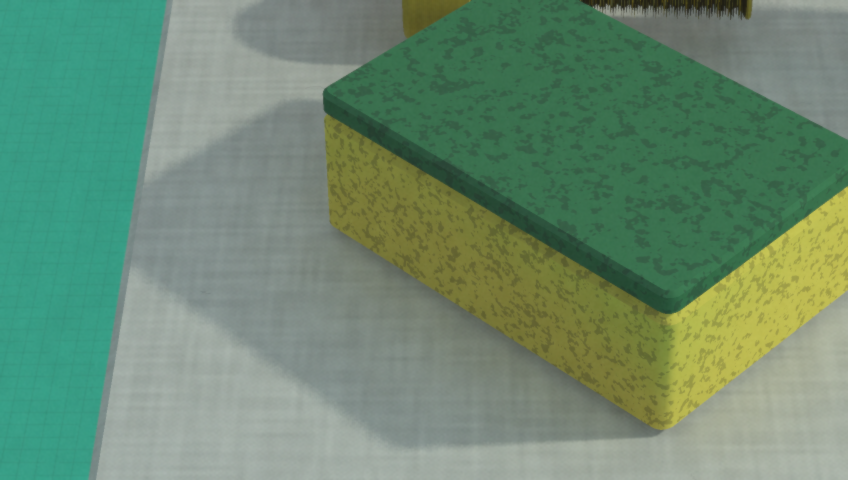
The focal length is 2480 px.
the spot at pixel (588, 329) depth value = 0.497 metres
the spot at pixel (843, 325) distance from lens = 0.523 metres
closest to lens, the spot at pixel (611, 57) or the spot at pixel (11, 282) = the spot at pixel (611, 57)
